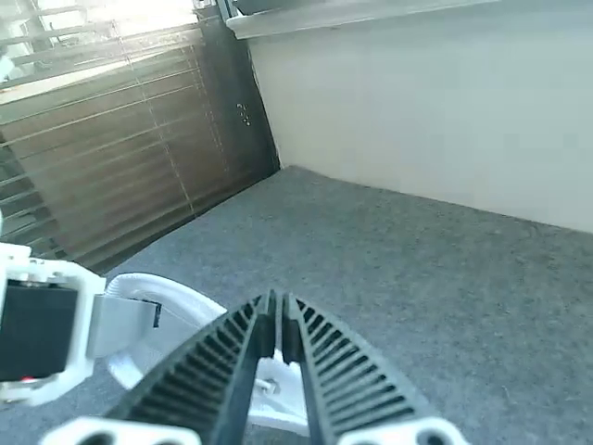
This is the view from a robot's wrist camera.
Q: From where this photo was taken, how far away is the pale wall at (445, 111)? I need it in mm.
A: around 520 mm
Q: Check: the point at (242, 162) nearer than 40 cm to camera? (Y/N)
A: N
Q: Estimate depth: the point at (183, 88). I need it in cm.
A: around 71.5 cm
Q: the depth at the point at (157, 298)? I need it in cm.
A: around 21.7 cm
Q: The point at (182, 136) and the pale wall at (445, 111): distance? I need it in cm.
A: around 44.5 cm
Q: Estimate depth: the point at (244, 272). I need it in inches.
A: around 21.1 in
